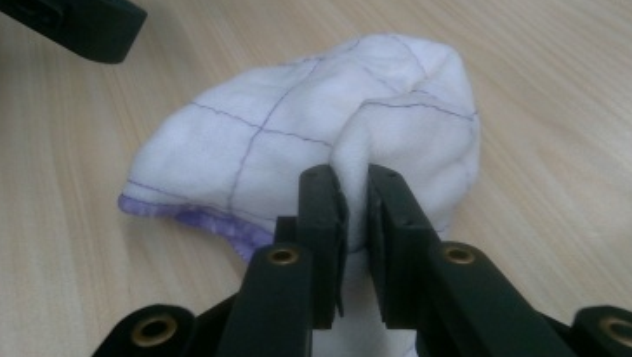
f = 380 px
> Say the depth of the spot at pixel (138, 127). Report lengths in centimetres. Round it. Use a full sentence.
The distance from the camera to the spot at pixel (138, 127) is 17 centimetres.
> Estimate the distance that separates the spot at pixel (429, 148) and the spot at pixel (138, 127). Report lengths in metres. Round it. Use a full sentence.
The direct distance between the spot at pixel (429, 148) and the spot at pixel (138, 127) works out to 0.13 metres.
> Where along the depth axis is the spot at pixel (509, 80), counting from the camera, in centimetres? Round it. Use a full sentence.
In this image, the depth of the spot at pixel (509, 80) is roughly 20 centimetres.
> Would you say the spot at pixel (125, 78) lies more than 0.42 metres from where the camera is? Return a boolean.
False
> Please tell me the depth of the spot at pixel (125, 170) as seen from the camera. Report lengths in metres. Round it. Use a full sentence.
The camera is separated from the spot at pixel (125, 170) by 0.16 metres.
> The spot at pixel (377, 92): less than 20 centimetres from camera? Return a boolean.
True
